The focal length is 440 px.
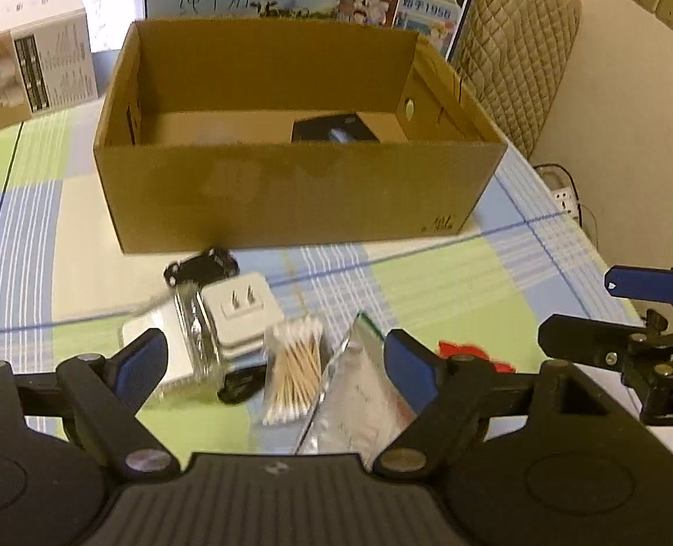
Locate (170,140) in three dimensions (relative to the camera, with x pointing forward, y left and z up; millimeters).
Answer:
(436, 180, 144)

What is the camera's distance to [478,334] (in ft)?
1.257

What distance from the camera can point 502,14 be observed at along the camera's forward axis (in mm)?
682

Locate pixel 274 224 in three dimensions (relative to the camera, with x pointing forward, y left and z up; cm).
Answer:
(35.4, 5.1, 4.0)

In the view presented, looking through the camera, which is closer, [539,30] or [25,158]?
[25,158]

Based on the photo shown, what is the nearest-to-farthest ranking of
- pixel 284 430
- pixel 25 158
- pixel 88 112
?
pixel 284 430 → pixel 25 158 → pixel 88 112

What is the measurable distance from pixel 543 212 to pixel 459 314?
21.6cm

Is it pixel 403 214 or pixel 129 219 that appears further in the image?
pixel 403 214

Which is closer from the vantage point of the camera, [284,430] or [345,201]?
[284,430]

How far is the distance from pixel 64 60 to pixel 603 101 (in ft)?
3.419

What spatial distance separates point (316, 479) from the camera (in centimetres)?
5.9

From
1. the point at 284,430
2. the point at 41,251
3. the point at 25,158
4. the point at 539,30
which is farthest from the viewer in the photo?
the point at 539,30

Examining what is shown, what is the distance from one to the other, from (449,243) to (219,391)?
27.1 cm

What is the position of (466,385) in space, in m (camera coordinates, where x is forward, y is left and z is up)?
(0.091, -0.029, -0.025)

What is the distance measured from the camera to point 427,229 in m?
0.421

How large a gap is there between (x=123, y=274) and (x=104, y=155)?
12.5cm

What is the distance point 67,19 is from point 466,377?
499 millimetres

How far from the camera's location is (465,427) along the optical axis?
7.6cm

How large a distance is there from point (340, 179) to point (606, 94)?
2.787ft

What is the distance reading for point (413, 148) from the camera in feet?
1.036

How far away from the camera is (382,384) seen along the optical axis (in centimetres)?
29.3

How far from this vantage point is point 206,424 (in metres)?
0.291

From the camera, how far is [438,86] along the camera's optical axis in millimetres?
422
